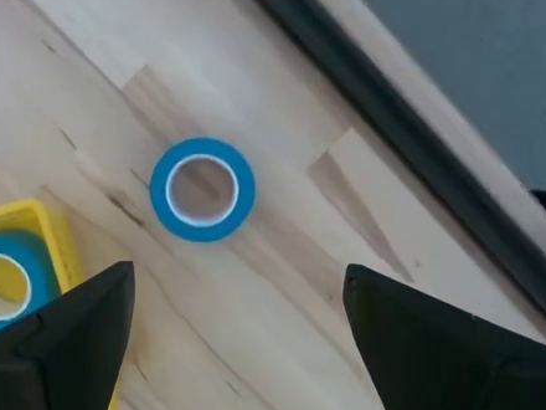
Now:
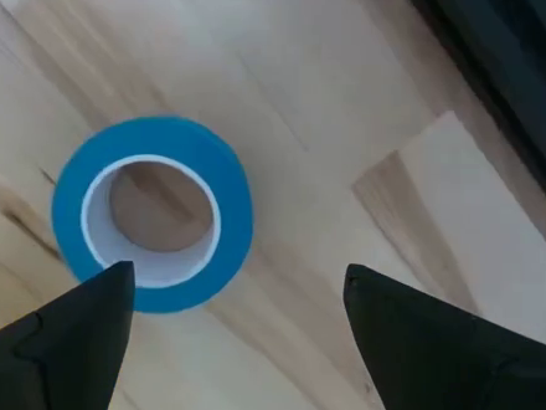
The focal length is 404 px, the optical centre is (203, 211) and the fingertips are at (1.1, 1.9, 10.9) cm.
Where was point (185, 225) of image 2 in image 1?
[215, 199]
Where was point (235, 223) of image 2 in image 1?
[245, 189]
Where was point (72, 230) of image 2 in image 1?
[161, 199]
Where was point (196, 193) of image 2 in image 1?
[224, 175]
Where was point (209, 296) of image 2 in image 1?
[228, 234]
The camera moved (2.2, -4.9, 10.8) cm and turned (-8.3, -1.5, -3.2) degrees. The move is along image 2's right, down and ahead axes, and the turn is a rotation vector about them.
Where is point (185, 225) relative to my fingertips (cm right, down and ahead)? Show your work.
In image 1: (215, 199)
Lens distortion: small
Corrected for the turn = (215, 199) rotated by (8.3, 1.5, 3.2) degrees = (228, 141)
Disparity in y = 141 - 225 = -84 px
Pixels from centre = 141 - 211 = -70 px
Depth = (focal length * move down - pixels from centre * move ahead) / disparity = (404 * (-4.9) - (-70) * 10.8) / (-84) = (-1979.6 - (-756)) / (-84) = -1223.6 / (-84) = 14.6 cm
Right of the camera = (x - centre x) * depth / focal length = (185 - 203) * 14.6 / 404 = -0.7 cm
Down from the camera = (y - centre y) * depth / focal length = (225 - 211) * 14.6 / 404 = 0.5 cm
From the fingertips = (right, down, depth) - fingertips = (-0.7, 0.5, 14.6) - (1.1, 1.9, 10.9) = (-1.8, -1.4, 3.7) cm
Between the fingers? no
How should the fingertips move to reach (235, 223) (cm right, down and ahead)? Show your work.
In image 1: (245, 189)
Lens distortion: small
Corrected for the turn = (245, 189) rotated by (8.3, 1.5, 3.2) degrees = (259, 132)
Disparity in y = 132 - 223 = -91 px
Pixels from centre = 132 - 211 = -79 px
Depth = (focal length * move down - pixels from centre * move ahead) / disparity = (404 * (-4.9) - (-79) * 10.8) / (-91) = (-1979.6 - (-853.2)) / (-91) = -1126.4 / (-91) = 12.4 cm
Right of the camera = (x - centre x) * depth / focal length = (235 - 203) * 12.4 / 404 = 1.0 cm
Down from the camera = (y - centre y) * depth / focal length = (223 - 211) * 12.4 / 404 = 0.4 cm
From the fingertips = (right, down, depth) - fingertips = (1.0, 0.4, 12.4) - (1.1, 1.9, 10.9) = (-0.1, -1.5, 1.5) cm
Between the fingers? no
